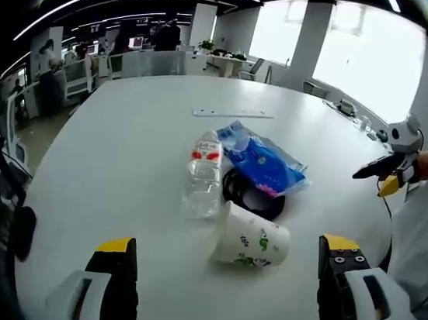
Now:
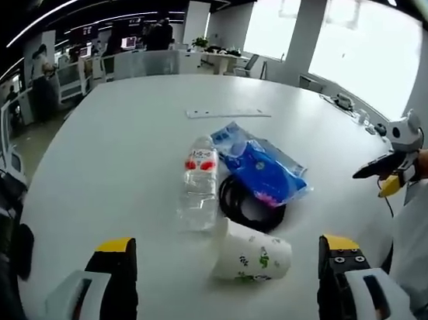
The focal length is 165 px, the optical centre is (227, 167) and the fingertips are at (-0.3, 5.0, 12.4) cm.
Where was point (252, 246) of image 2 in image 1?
[253, 228]
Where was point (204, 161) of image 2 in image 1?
[209, 152]
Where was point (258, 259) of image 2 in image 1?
[258, 241]
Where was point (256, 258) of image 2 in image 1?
[256, 240]
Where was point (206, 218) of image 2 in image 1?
[210, 205]
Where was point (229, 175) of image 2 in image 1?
[232, 168]
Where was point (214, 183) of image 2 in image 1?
[218, 172]
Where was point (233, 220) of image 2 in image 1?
[235, 203]
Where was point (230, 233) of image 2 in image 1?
[232, 214]
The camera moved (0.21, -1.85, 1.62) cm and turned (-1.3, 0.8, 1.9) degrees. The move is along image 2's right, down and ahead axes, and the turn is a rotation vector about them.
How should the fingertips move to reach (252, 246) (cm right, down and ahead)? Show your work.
Match in image 1: (253, 228)
Lens distortion: too large to triangulate
Depth ≈ 14.1 cm
Right of the camera ≈ 2.4 cm
Down from the camera ≈ 7.5 cm
Offset = (right, down, depth) - fingertips = (2.4, 7.5, 14.1) - (-0.3, 5.0, 12.4) = (2.7, 2.5, 1.7) cm
Would closing now pinch that exact spot? no
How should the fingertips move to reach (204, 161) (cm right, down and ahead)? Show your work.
Match in image 1: (209, 152)
Lens distortion: small
With the camera's turn undone = (209, 152) rotated by (1.3, -0.8, -1.9) degrees = (206, 149)
Shift in y = 149 - 161 = -12 px
Pixels from centre = 149 - 167 = -18 px
Depth = (focal length * move down - pixels from centre * move ahead) / shift = (165 * (-1.85) - (-18) * 1.62) / (-12) = (-305.25 - (-29.16)) / (-12) = -276.09 / (-12) = 23.0 cm
Right of the camera = (x - centre x) * depth / focal length = (204 - 227) * 23.0 / 165 = -3.2 cm
Down from the camera = (y - centre y) * depth / focal length = (161 - 167) * 23.0 / 165 = -0.8 cm
Offset = (right, down, depth) - fingertips = (-3.2, -0.8, 23.0) - (-0.3, 5.0, 12.4) = (-2.9, -5.8, 10.6) cm
Would closing now pinch that exact spot? no
